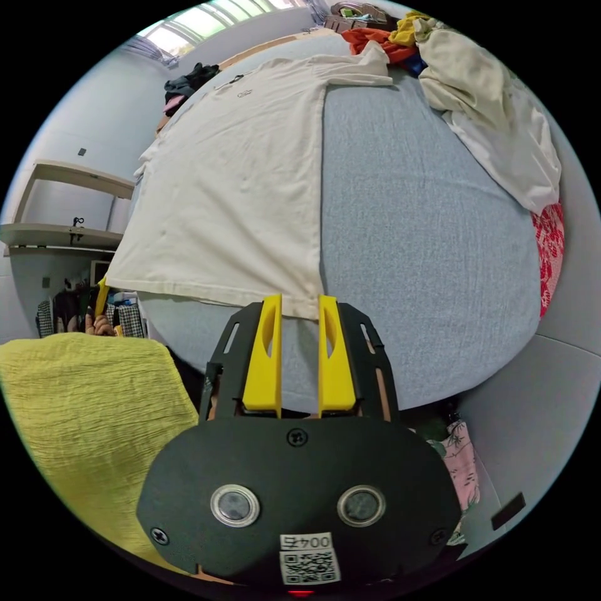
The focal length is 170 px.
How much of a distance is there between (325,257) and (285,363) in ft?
0.537

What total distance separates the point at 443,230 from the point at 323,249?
0.171 meters

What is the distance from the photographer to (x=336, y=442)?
4.3cm

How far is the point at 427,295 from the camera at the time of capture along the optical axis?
189 millimetres

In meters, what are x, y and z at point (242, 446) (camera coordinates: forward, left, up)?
(0.042, 0.018, -0.043)

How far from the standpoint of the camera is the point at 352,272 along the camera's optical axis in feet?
0.713

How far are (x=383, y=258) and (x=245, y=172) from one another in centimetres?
28.4

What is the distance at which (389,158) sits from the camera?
0.611 ft

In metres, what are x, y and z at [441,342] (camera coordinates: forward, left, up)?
(0.184, -0.185, -0.049)

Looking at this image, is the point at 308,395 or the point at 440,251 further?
the point at 308,395

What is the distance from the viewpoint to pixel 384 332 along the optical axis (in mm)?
208

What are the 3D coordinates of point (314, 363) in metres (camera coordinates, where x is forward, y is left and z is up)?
(0.239, -0.018, -0.081)

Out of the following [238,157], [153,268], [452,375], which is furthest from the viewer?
[153,268]

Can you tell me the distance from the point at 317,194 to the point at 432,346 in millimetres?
262

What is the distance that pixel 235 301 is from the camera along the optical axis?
0.271 metres

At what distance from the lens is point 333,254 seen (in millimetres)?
223

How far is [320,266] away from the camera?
0.231 m

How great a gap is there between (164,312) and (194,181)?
319mm

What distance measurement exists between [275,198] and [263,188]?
36 millimetres

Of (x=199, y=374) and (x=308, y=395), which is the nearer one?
(x=308, y=395)

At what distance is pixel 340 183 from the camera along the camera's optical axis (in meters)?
0.213

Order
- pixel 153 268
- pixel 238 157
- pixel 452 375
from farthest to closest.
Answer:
pixel 153 268, pixel 238 157, pixel 452 375

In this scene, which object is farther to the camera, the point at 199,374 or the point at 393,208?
the point at 199,374
